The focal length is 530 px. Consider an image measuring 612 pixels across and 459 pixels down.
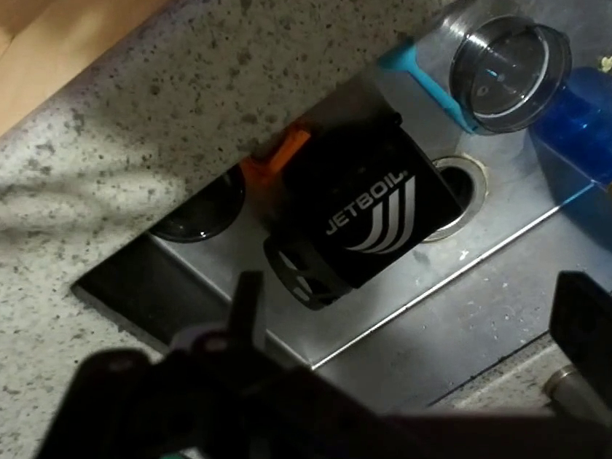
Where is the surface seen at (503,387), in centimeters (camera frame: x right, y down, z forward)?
(21.4, 17.2, 58.1)

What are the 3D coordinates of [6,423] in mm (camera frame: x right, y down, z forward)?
(-233, 151, 416)

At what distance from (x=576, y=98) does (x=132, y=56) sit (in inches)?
17.56

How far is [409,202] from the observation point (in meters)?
0.478

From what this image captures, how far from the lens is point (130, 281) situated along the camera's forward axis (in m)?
0.453

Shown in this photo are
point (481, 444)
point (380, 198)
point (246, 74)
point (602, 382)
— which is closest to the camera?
point (481, 444)

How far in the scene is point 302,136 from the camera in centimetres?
50.3

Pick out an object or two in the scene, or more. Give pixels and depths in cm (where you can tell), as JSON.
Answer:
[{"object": "black Jetboil pot", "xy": [372, 216], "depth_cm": 48.1}, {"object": "clear cup", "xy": [511, 73]}]

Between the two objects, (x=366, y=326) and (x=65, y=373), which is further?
(x=366, y=326)

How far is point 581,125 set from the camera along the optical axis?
20.72 inches

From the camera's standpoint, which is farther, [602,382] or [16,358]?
[16,358]

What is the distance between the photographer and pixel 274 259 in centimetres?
52.0

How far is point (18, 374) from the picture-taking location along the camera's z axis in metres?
0.392

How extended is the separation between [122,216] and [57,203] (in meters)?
0.039

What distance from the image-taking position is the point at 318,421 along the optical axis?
8.5cm

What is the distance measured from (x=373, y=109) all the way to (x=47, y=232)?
319 millimetres

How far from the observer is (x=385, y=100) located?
0.522 meters

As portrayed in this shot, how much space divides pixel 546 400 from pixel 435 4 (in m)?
0.494
